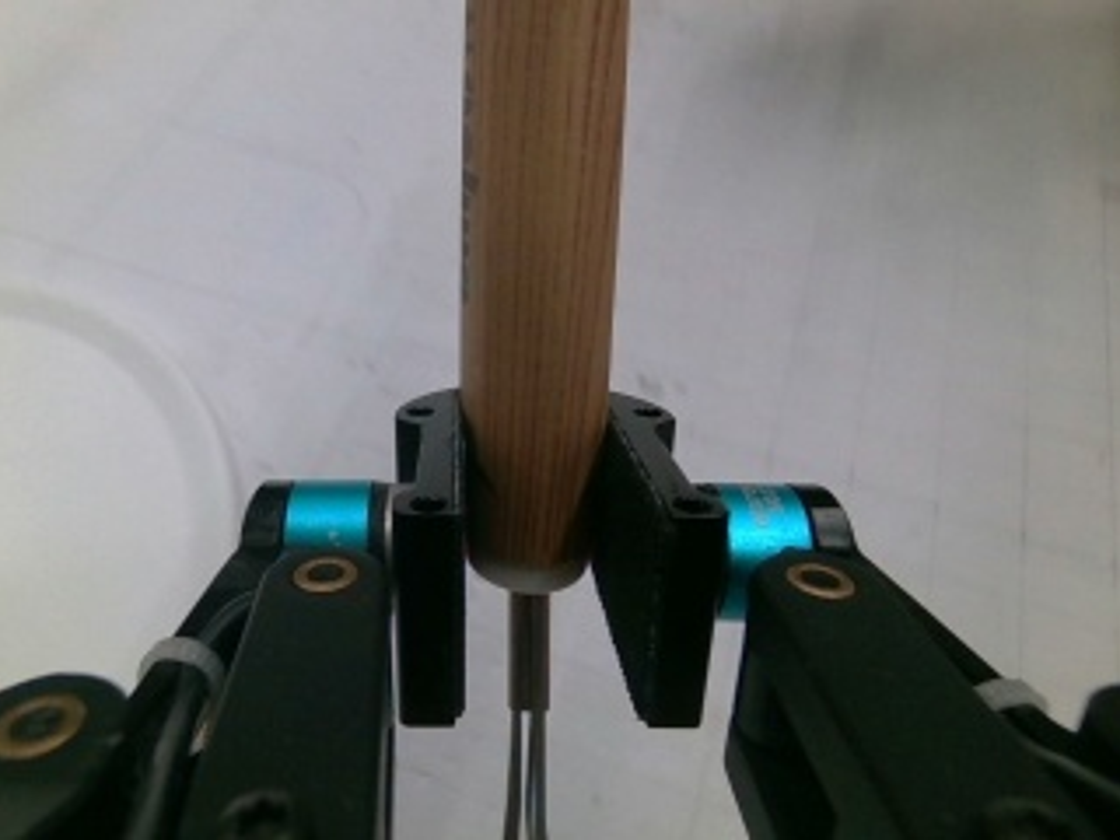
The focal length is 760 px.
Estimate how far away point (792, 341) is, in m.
0.252
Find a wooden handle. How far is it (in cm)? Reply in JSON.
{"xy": [544, 43], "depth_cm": 7.8}
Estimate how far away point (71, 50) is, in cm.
33.3
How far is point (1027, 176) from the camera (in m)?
0.290
